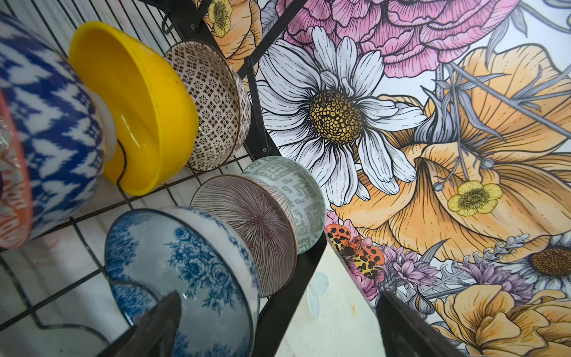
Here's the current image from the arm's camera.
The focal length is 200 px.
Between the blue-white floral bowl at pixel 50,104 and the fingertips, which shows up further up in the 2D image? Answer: The blue-white floral bowl at pixel 50,104
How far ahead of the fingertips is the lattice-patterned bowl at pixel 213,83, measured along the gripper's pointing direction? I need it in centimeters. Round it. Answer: Approx. 20 centimeters
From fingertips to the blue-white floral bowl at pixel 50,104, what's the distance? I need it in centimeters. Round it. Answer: Approx. 13 centimeters
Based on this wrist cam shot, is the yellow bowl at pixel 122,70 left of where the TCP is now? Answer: Yes
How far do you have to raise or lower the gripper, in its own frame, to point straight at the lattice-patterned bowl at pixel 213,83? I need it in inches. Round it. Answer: 3 inches up
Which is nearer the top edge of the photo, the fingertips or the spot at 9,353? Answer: The fingertips
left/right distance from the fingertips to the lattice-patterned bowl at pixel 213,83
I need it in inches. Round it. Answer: 3 inches to the left
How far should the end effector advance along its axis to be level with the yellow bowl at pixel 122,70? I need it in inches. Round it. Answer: Approx. 5 inches
